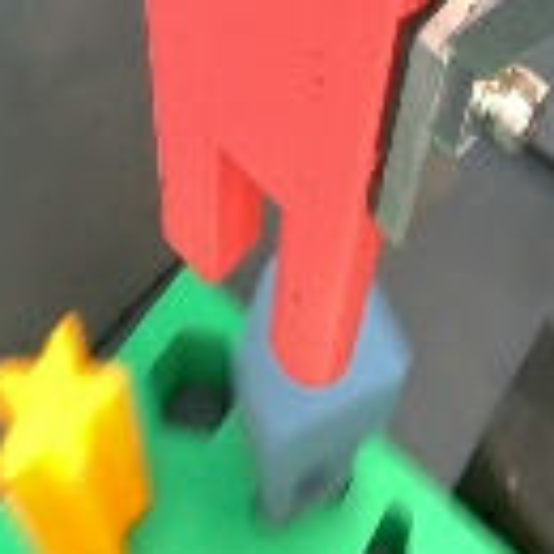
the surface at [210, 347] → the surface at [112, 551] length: 0.115 m
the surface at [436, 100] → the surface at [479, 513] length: 0.302 m
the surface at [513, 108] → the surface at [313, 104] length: 0.039 m
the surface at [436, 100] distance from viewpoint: 0.113 m
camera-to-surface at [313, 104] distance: 0.131 m
